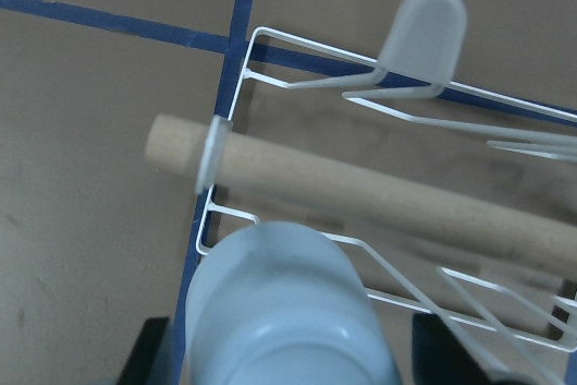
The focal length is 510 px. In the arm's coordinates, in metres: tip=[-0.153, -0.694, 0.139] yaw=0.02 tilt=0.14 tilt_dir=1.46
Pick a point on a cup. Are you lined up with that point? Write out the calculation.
Cup: pixel (283, 328)
Spot straight below the gripper: (289, 336)
Gap right in the picture ~ -0.003 m
Gap up in the picture ~ 0.008 m
Picture right, in the arm's axes = (cos(yaw), sin(yaw)) = (cos(0.02), sin(0.02)) = (1.000, 0.020)
Picture up, in the arm's axes = (-sin(yaw), cos(yaw)) = (-0.020, 1.000)
Move = gap right * picture right + gap up * picture up = -0.003 * (1.000, 0.020) + 0.008 * (-0.020, 1.000) = (-0.003, 0.008) m
New position = tip + move = (-0.153, -0.694) + (-0.003, 0.008) = (-0.156, -0.686) m
Distance to move = sqrt((-0.003)**2 + 0.008**2) = 0.009 m
Lined up (within 0.02 m)? 0.009 < 0.02, so yes
